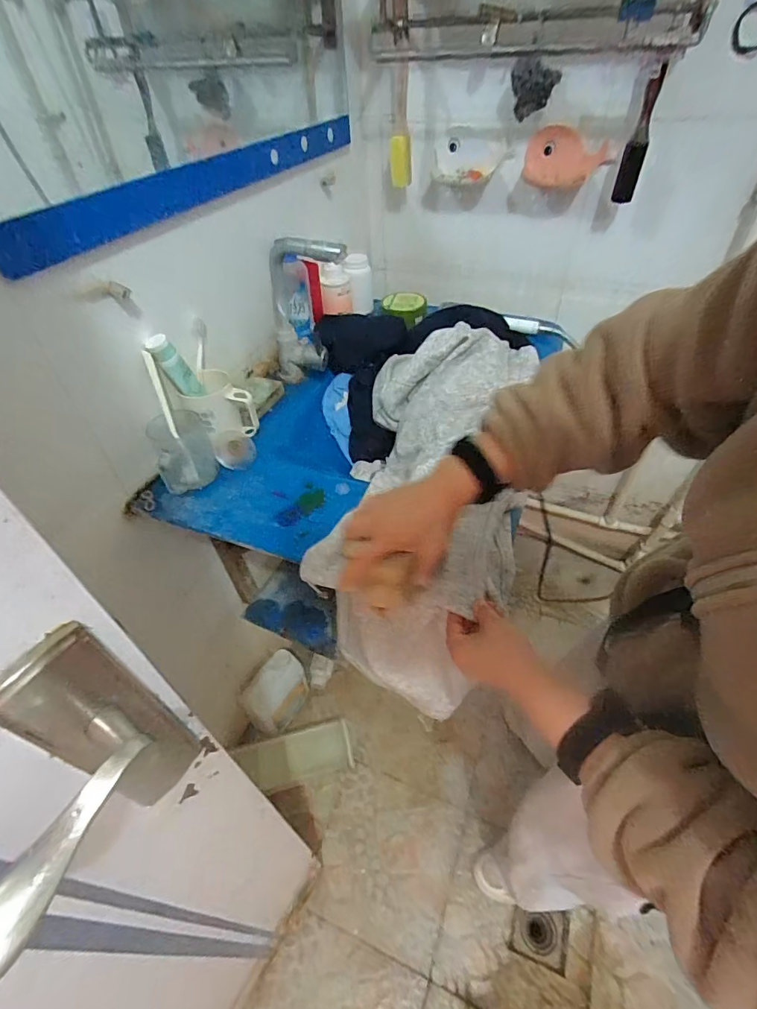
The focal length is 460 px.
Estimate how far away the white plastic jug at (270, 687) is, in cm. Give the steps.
Endpoints: (300, 661), (252, 725)
True span ≈ 20.4 cm
Span in pixels = √((300 - 252)² + (725 - 661)²) = 80 px
Depth = focal length · true span / span in pixels = 460 · 20.4 / 80 = 117.3 cm
